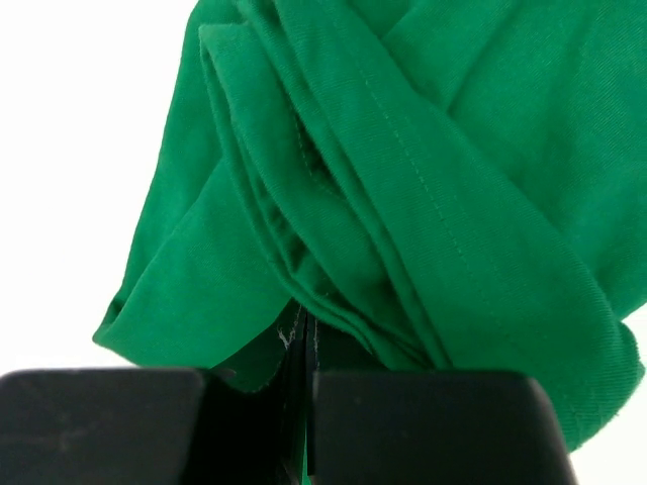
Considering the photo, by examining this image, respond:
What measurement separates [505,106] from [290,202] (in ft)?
0.222

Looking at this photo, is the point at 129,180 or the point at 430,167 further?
the point at 129,180

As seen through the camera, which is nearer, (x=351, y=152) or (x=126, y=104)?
(x=351, y=152)

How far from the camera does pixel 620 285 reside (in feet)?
0.374

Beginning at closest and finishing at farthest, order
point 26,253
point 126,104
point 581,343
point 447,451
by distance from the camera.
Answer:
1. point 447,451
2. point 581,343
3. point 126,104
4. point 26,253

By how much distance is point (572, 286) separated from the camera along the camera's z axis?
101 millimetres

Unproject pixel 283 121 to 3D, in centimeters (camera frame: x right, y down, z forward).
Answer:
(-1.2, -3.6, 11.6)

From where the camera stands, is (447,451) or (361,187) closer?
(447,451)

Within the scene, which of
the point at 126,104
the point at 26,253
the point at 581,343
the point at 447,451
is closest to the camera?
the point at 447,451

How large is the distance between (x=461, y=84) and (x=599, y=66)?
0.119 feet

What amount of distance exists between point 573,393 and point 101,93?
0.194m

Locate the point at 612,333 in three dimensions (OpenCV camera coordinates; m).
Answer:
(0.070, 0.022, 0.097)

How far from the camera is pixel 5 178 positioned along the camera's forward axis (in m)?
0.189

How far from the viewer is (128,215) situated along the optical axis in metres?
0.174

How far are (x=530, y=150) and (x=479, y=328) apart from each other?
54 millimetres

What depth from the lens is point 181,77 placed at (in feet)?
0.449

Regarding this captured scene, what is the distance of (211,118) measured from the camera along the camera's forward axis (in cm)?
13.9

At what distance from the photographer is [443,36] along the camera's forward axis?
0.363 ft

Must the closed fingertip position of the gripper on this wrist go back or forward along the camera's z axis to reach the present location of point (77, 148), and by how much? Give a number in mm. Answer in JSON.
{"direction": "forward", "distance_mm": 24}

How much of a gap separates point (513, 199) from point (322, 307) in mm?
61

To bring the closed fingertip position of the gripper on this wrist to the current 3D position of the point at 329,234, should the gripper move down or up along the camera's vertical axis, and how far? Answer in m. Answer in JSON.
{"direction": "up", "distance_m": 0.022}

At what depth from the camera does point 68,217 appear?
0.604 ft

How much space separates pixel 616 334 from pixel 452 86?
0.253 ft

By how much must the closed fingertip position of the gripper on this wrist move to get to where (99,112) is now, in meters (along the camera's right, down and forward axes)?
(-0.089, -0.075, 0.016)

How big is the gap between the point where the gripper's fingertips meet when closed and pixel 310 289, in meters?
0.031

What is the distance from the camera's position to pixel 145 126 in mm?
161

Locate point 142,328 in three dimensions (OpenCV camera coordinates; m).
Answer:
(-0.071, 0.032, 0.154)
